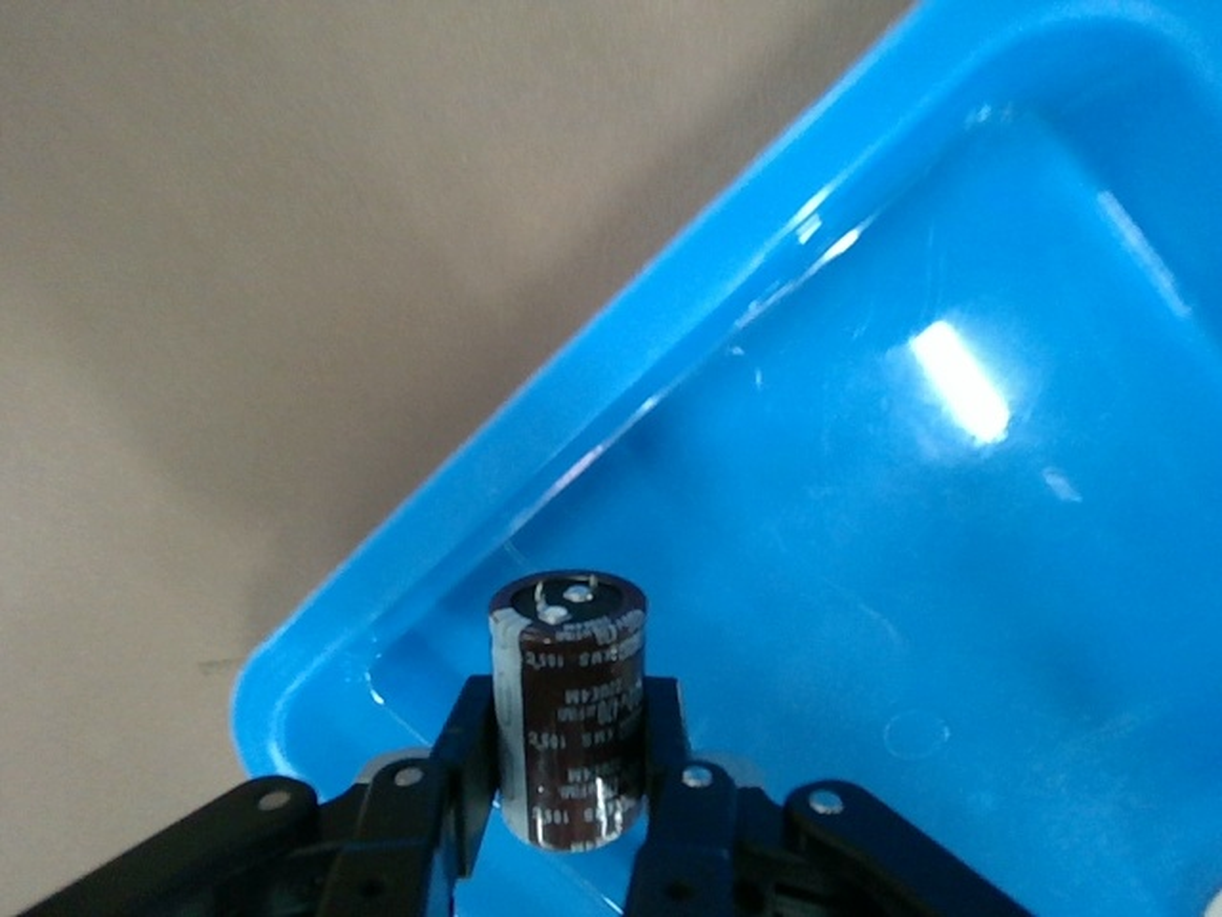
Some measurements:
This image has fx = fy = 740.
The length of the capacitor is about 52 millimeters.
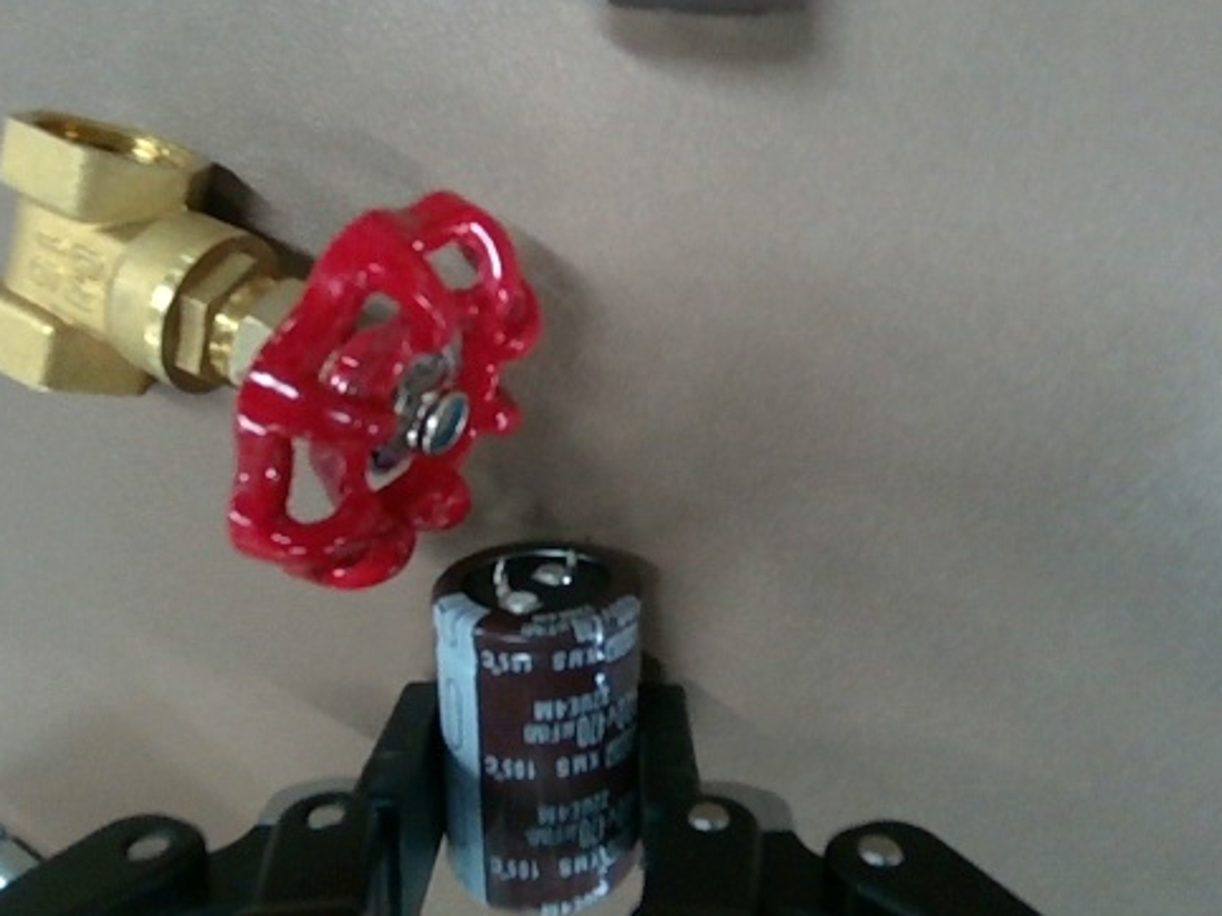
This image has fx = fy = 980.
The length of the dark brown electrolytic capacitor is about 52 millimeters.
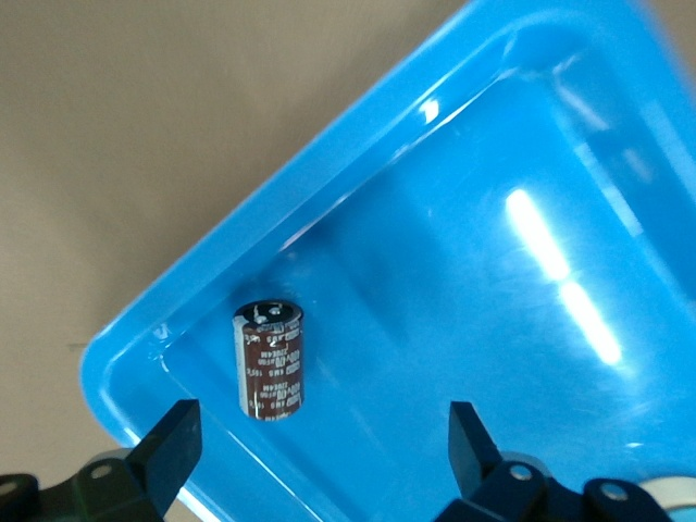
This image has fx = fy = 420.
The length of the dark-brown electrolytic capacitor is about 52 millimeters.
